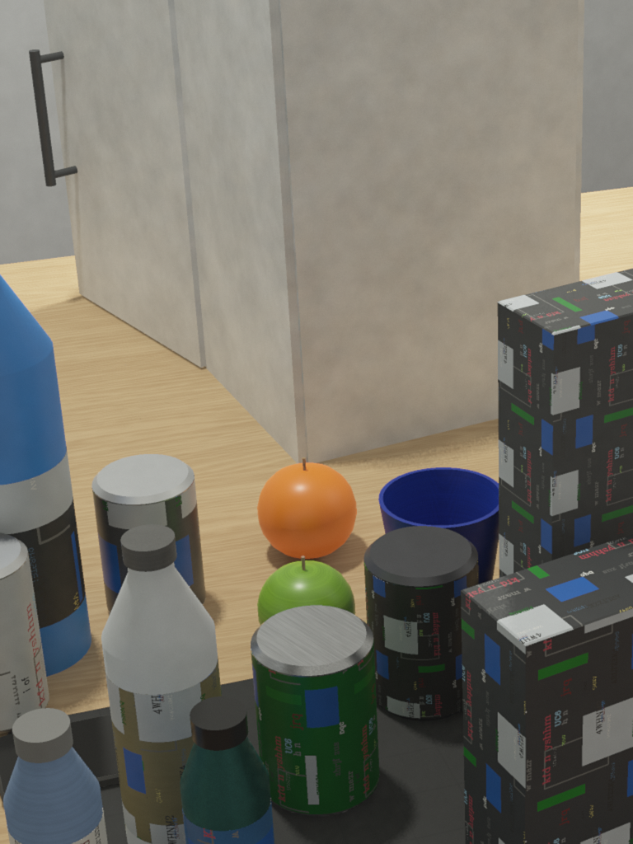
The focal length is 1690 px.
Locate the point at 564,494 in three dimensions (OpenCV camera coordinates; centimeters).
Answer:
(13.5, 3.9, 92.4)

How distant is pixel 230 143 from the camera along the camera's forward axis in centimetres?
144.1

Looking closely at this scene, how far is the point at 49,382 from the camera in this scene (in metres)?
1.118

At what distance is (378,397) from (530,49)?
31.9cm

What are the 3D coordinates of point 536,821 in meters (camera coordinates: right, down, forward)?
(0.113, 0.204, 0.865)

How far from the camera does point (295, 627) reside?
1022mm

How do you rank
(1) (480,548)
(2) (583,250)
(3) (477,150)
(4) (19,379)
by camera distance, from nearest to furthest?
1. (4) (19,379)
2. (1) (480,548)
3. (3) (477,150)
4. (2) (583,250)

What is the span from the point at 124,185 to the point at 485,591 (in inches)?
36.21

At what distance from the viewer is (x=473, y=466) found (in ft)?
4.726

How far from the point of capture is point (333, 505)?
1.280m

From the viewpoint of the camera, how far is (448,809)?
3.383 feet

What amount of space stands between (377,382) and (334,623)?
1.510 ft

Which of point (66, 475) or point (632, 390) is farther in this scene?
point (66, 475)

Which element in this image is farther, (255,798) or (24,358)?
(24,358)

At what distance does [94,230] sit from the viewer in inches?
69.53

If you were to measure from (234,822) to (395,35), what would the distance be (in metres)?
0.689

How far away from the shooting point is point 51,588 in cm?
116.4
